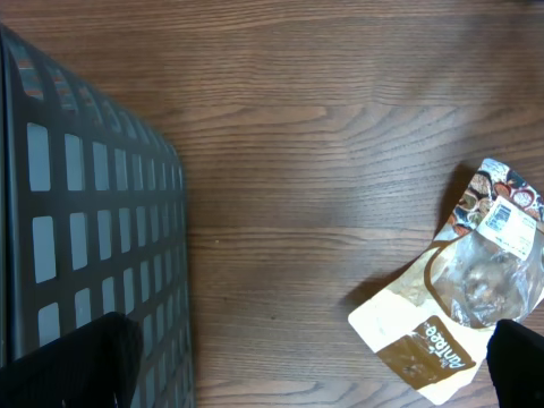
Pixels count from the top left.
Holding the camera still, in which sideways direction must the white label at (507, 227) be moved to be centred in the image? Left
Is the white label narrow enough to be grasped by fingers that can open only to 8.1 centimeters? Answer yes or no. Yes
